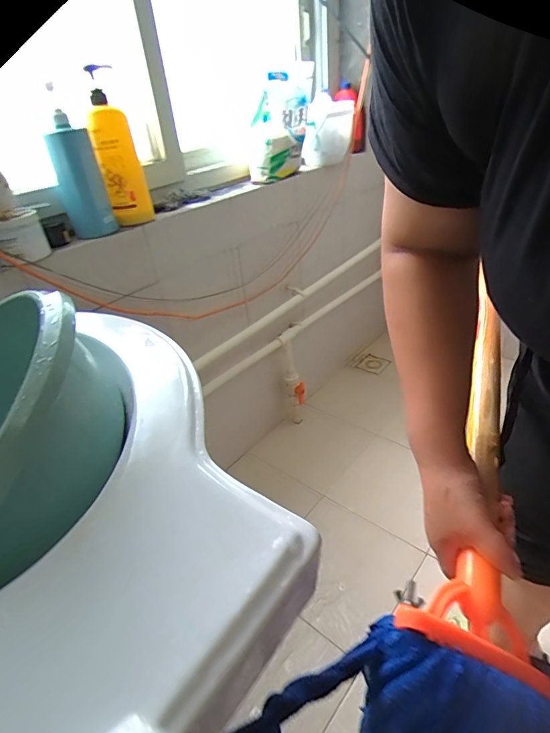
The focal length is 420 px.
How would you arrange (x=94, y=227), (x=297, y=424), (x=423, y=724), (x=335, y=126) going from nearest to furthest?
1. (x=423, y=724)
2. (x=94, y=227)
3. (x=335, y=126)
4. (x=297, y=424)

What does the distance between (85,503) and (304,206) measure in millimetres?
1090

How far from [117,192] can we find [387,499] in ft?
3.295

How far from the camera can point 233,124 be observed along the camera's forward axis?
3.989 feet

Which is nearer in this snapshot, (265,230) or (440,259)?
(440,259)

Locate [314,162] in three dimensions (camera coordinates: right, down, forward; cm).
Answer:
(12.1, -62.1, 129.0)

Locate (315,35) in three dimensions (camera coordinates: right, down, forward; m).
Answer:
(0.121, -0.988, 1.264)

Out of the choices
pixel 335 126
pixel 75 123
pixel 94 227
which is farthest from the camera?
pixel 335 126

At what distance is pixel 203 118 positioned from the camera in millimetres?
1091

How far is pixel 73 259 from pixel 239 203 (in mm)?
451

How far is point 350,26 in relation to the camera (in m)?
1.252

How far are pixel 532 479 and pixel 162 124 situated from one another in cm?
97.0

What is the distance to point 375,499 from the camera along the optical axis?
1190mm

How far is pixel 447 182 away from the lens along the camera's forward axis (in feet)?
0.987

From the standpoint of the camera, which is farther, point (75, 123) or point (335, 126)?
point (335, 126)

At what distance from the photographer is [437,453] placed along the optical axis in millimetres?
355

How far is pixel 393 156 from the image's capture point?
1.004 ft

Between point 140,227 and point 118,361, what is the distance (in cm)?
53.3

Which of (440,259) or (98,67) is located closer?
(440,259)

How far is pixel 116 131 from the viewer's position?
81.4cm

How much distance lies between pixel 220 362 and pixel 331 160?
0.683m

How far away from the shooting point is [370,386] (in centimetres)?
158.3

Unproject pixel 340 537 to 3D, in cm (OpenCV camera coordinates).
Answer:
(17.3, 45.4, 112.8)
